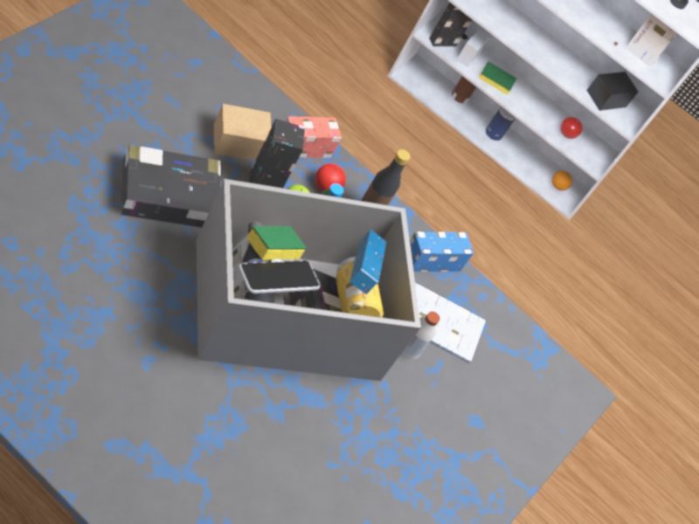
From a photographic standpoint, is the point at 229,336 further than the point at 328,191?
No

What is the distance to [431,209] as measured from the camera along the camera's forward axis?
416.8cm

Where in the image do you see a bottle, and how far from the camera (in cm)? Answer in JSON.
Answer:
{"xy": [387, 181], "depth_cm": 287.4}

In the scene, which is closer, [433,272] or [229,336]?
[229,336]

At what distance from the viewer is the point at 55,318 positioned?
2.560 meters

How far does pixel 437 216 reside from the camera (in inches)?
163.79

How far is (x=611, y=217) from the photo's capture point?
445.2 centimetres

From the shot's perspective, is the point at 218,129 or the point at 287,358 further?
the point at 218,129

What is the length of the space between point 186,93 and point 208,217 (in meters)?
0.445

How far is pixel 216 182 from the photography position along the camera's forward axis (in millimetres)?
2829

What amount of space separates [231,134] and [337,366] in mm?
599

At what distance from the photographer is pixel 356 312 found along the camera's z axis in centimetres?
261.0

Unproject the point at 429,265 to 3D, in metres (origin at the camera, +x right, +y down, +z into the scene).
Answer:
(0.183, 0.009, 2.957)

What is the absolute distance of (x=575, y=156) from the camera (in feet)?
13.879

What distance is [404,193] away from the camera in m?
4.165

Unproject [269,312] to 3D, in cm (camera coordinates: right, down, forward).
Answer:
(-15.5, 9.7, 249.7)

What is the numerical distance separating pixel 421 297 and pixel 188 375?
600 mm

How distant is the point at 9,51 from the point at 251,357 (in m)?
0.917
